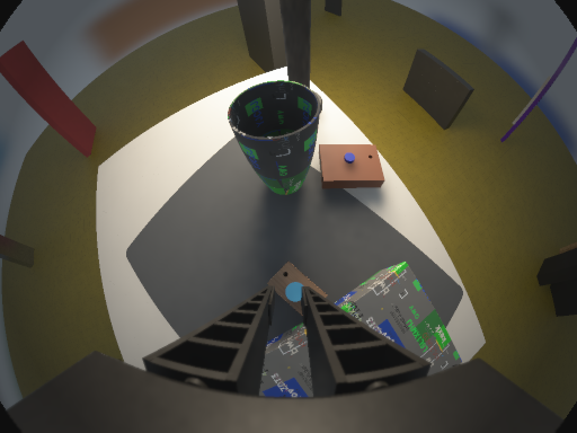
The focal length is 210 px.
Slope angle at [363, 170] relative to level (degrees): 0
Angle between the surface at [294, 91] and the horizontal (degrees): 89
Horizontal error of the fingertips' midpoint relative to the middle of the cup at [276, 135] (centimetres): 17.7
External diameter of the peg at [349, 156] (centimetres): 1.6
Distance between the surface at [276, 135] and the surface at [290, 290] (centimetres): 21.1
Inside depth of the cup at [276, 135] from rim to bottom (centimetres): 14.8
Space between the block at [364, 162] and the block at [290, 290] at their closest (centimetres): 12.3
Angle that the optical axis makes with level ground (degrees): 69
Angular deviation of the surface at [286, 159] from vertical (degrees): 3
